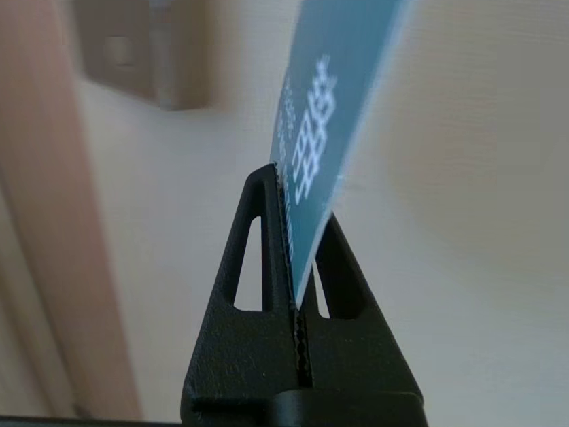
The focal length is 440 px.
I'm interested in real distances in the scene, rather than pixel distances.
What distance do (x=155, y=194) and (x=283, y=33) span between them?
0.457 feet

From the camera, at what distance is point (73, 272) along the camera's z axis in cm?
56.3

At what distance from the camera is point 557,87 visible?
0.399 feet

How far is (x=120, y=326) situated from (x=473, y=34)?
53.3 cm

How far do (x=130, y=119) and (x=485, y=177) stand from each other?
0.182 m

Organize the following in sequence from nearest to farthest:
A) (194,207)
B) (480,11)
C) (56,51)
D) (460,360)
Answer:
(480,11) → (460,360) → (194,207) → (56,51)

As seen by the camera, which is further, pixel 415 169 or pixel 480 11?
pixel 415 169

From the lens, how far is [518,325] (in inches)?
6.48

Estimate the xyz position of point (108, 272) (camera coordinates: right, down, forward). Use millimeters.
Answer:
(-205, 69, 492)

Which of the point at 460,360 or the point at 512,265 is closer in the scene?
the point at 512,265

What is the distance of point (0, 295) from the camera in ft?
2.051

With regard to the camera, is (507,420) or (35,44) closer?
(507,420)

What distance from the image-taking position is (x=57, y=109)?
0.387 meters

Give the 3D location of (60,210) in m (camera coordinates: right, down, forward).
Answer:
(-0.265, -0.003, 0.492)

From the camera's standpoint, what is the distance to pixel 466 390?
0.637 ft

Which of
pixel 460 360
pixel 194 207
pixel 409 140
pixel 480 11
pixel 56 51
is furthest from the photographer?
pixel 56 51

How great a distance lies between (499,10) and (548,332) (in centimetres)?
10.7

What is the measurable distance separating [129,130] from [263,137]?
0.098m

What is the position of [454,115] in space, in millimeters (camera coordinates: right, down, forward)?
(52, -30, 140)

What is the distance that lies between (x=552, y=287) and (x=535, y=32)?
0.263 ft

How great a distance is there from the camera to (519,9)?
0.385ft

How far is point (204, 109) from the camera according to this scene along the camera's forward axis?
0.661 ft

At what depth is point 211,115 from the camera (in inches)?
7.93
